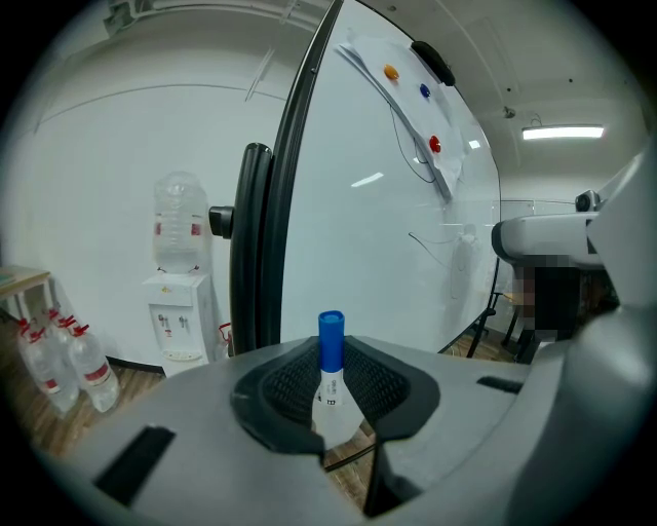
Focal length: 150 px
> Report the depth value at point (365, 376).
7.7 centimeters
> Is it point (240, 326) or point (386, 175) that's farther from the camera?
Point (386, 175)
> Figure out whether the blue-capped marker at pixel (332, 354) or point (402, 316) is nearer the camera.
The blue-capped marker at pixel (332, 354)
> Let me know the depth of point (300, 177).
11.7 centimeters
